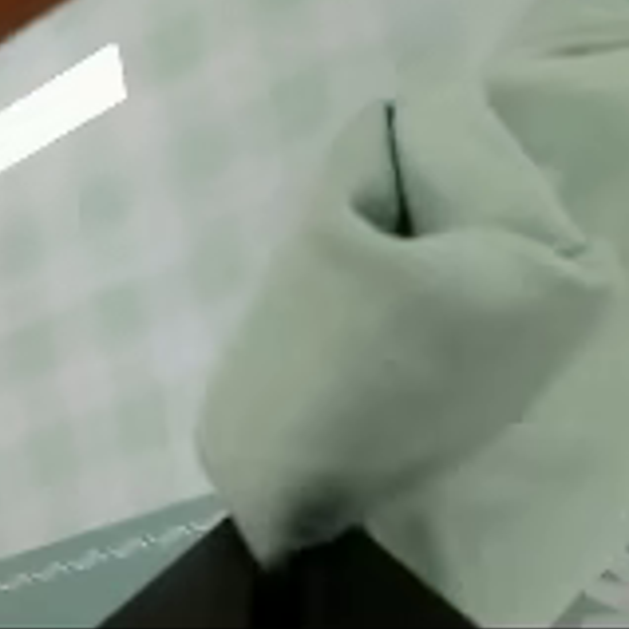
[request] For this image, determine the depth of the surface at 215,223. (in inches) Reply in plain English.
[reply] About 23 inches from the camera.
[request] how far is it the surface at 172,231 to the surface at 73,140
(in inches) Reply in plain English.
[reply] Estimated: 5 inches.
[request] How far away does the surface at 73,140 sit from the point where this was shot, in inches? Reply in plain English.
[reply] About 25 inches.
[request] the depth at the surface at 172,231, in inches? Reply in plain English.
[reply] It's about 23 inches away.
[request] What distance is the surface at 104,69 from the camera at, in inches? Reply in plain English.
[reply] 25 inches.
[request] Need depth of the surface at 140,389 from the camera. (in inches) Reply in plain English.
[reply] The camera is 23 inches from the surface at 140,389.
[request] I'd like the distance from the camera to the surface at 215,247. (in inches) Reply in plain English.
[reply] 23 inches from the camera.
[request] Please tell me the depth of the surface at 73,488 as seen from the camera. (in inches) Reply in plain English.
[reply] It's roughly 24 inches from the lens.
